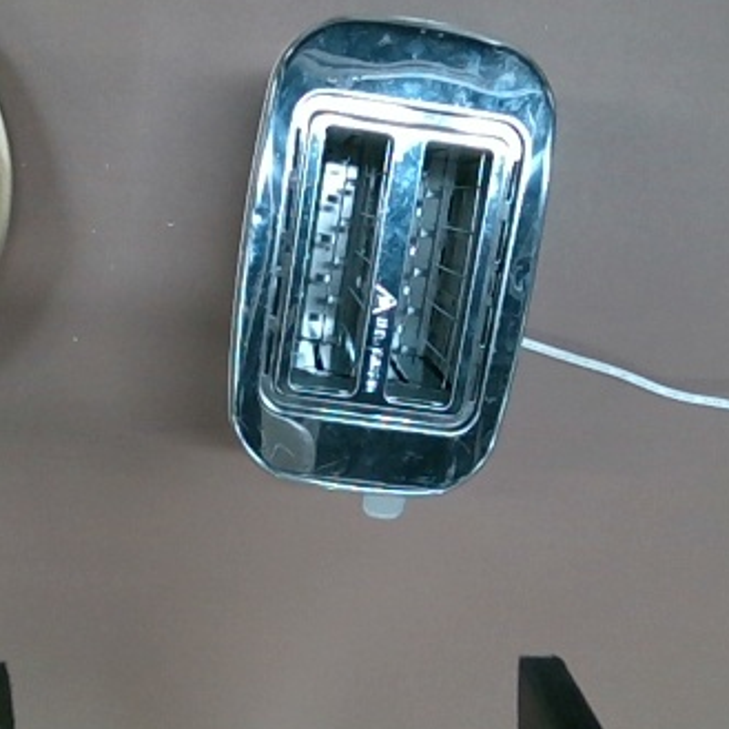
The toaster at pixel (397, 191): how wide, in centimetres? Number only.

15

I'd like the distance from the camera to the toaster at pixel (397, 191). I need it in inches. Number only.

17

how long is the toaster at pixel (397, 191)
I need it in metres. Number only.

0.25

